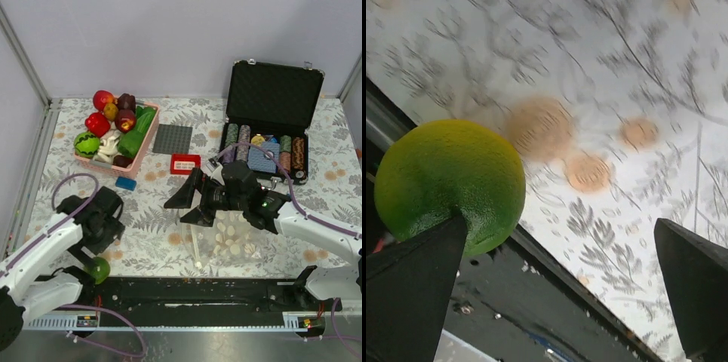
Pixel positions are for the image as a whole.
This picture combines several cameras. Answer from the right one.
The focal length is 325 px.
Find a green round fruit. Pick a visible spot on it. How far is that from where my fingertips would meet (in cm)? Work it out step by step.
Where the fingertips would meet: pixel (558, 225), depth ≈ 14.9 cm
Green round fruit: pixel (449, 184), depth ≈ 14.1 cm
Forward = object depth - fingertip depth = 14.1 - 14.9 = -0.8 cm
Right of the fingertips ≈ -4.7 cm
Down from the fingertips ≈ -1.8 cm
Total distance = √(forward² + right² + down²) = √((-0.8)² + (-4.7)² + (-1.8)²) = 5.1 cm
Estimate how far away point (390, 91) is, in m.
0.170
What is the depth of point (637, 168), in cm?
19.8
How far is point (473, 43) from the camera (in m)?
0.156
